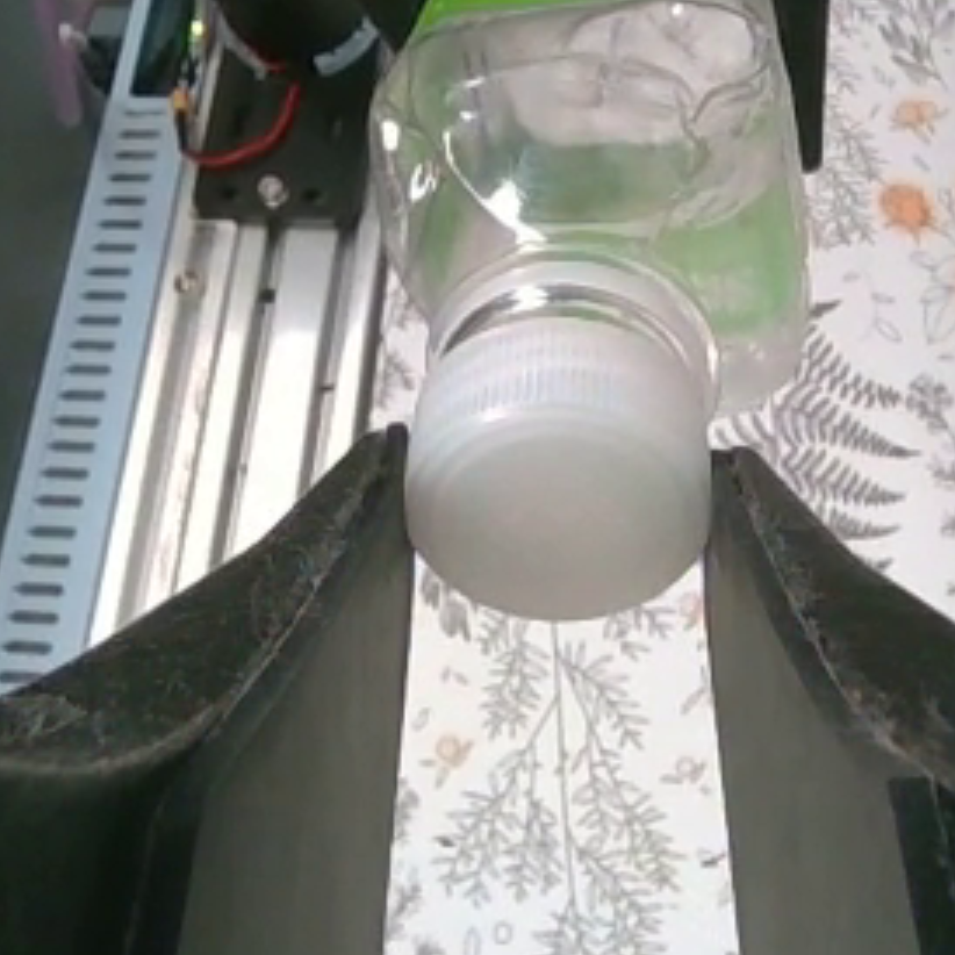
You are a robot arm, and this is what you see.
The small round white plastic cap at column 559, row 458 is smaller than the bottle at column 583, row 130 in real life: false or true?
True
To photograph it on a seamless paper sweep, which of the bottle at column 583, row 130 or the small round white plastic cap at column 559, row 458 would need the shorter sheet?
The small round white plastic cap
